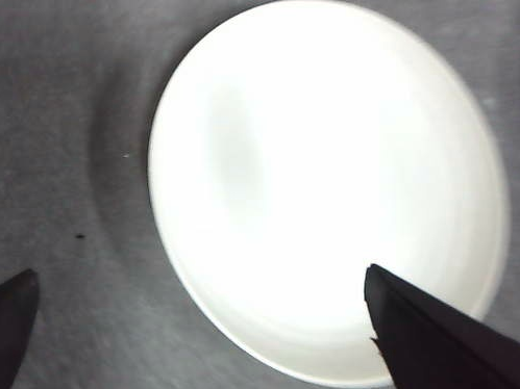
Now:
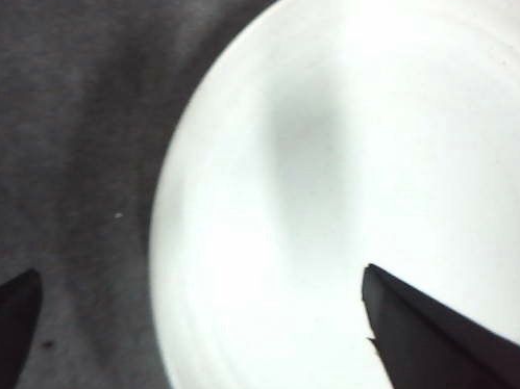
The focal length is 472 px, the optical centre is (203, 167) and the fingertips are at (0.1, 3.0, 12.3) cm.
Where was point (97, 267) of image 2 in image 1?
[112, 188]
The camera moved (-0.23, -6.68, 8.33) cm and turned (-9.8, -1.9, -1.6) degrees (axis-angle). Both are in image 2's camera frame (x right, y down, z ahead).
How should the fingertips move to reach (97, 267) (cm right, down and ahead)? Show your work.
Match in image 1: (112, 188)
Lens distortion: small
With the camera's turn undone = (112, 188) rotated by (9.8, 1.9, 1.6) degrees = (128, 105)
Disparity in y = 105 - 267 = -162 px
Pixels from centre = 105 - 167 = -62 px
Depth = (focal length × move down - pixels from centre × move ahead) / disparity = (472 × (-6.68) - (-62) × 8.33) / (-162) = (-3152.96 - (-516.46)) / (-162) = -2636.5 / (-162) = 16.3 cm
Right of the camera = (x - centre x) × depth / focal length = (97 - 203) × 16.3 / 472 = -3.7 cm
Down from the camera = (y - centre y) × depth / focal length = (267 - 167) × 16.3 / 472 = 3.5 cm
Offset = (right, down, depth) - fingertips = (-3.7, 3.5, 16.3) - (0.1, 3.0, 12.3) = (-3.8, 0.5, 4.0) cm
Between the fingers? no
